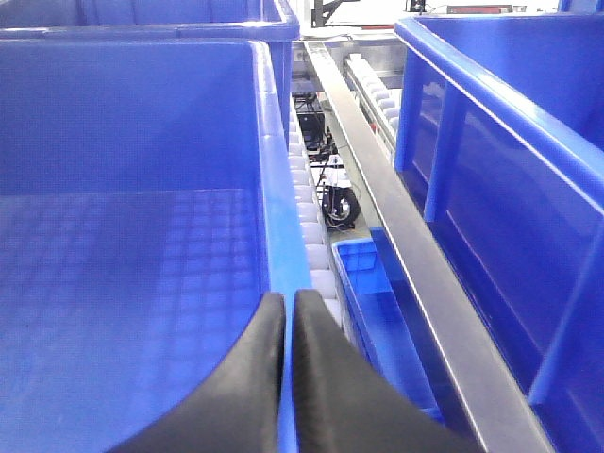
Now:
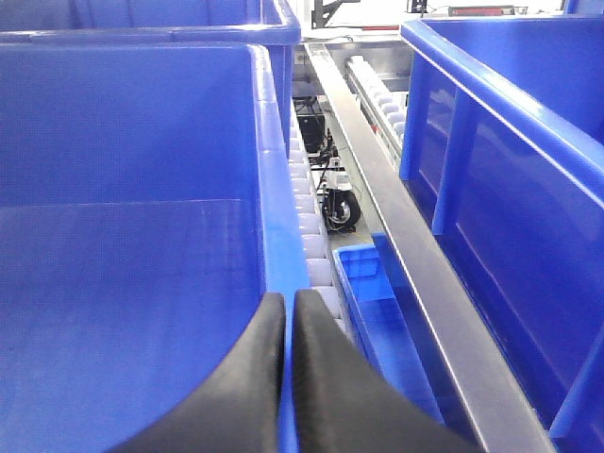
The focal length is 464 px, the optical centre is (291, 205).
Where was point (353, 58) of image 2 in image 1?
[351, 55]
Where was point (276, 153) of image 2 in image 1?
[276, 138]
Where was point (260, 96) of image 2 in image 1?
[260, 88]
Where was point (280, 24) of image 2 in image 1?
[280, 21]
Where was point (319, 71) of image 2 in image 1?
[318, 68]
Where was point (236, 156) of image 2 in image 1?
[237, 147]
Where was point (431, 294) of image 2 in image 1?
[421, 276]
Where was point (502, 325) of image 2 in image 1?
[488, 306]
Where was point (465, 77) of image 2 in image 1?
[454, 71]
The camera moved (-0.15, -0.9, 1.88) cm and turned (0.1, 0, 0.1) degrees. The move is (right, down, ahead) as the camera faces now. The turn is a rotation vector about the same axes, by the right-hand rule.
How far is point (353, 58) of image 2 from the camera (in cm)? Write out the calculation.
Same point in image 1: (351, 55)
Lens distortion: small
Without the rotation = (351, 55) rotated by (-0.1, 0, -0.1) degrees = (351, 56)
Parallax in x = 351 − 353 = -2 px, too small to triangulate
Depth by eye ≈ 88.0 cm
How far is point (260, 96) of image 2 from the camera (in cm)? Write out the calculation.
Same point in image 1: (260, 88)
Lens distortion: small
Without the rotation = (260, 88) rotated by (-0.1, 0, -0.1) degrees = (260, 89)
Parallax in y = 89 − 96 = -7 px, too small to triangulate
Depth by eye ≈ 31.6 cm
